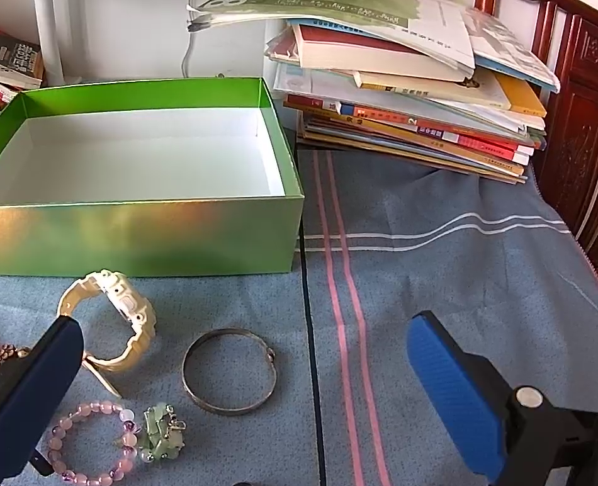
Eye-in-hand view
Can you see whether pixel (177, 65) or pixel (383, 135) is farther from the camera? pixel (177, 65)
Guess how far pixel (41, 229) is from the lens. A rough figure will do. 215 millimeters
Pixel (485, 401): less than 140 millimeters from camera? yes
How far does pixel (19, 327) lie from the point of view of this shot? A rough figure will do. 215 millimeters
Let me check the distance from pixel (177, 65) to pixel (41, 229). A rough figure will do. 441 millimeters
